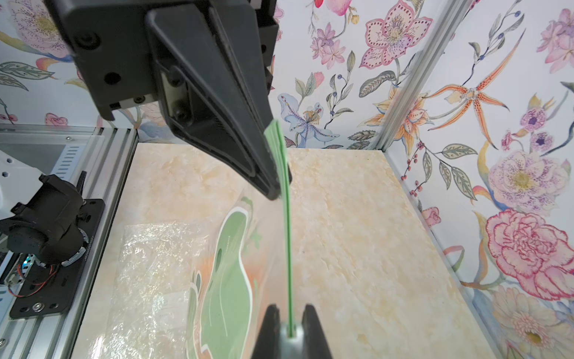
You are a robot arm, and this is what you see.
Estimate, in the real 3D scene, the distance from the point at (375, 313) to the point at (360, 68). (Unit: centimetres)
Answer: approx. 52.9 centimetres
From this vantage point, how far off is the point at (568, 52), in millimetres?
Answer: approx. 375 millimetres
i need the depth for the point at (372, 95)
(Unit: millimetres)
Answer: approx. 688 millimetres
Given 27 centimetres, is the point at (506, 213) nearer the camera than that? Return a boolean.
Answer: false
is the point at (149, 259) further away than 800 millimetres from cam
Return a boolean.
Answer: false
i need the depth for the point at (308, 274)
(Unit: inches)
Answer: approx. 19.6 inches
